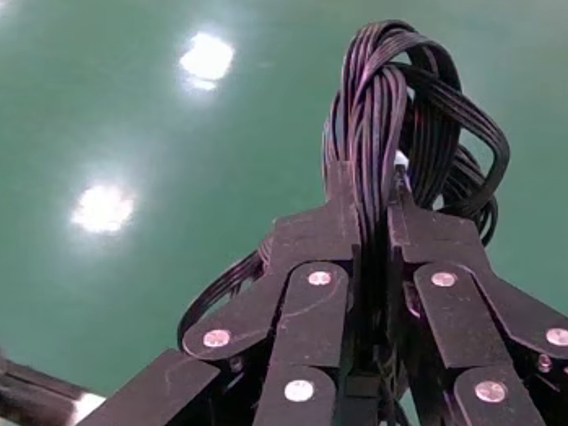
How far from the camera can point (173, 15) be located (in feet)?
8.477

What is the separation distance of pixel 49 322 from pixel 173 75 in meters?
1.035

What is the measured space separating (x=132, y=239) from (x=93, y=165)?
0.281m

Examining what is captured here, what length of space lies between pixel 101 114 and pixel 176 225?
464 millimetres

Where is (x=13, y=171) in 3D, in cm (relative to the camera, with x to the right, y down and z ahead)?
(-68.8, -10.7, 184.4)

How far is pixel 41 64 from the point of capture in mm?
2181

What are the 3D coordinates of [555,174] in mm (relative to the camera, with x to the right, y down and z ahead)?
(978, -138, 2501)

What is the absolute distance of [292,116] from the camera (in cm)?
236.1

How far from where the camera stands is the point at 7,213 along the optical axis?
174.4 cm

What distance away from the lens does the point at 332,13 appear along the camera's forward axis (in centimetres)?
294.0

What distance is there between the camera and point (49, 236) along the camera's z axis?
5.685 ft

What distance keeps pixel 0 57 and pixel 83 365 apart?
1.086 meters

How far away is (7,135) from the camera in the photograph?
1.924 m

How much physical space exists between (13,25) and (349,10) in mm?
1378

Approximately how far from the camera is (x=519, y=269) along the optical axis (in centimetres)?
209.2

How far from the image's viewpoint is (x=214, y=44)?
252.5cm

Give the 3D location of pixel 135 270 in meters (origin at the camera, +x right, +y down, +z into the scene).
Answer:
(-0.353, 0.137, 1.732)

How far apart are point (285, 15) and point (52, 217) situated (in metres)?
1.435
